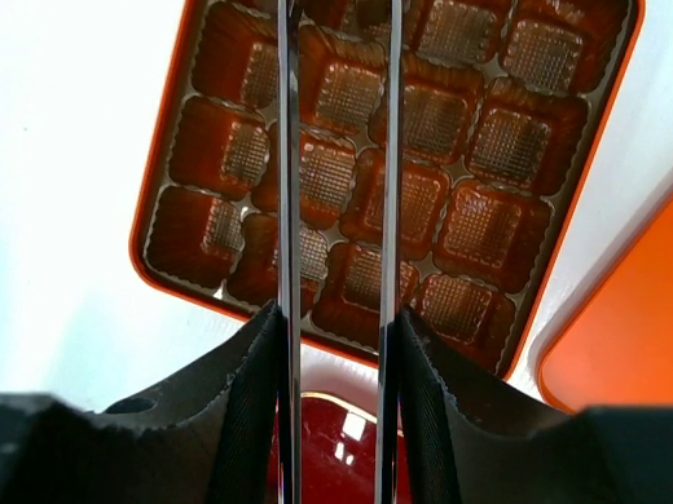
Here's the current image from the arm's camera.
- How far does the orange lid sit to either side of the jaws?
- Right: 15.9 centimeters.
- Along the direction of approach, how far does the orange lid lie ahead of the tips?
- Around 4.7 centimeters.
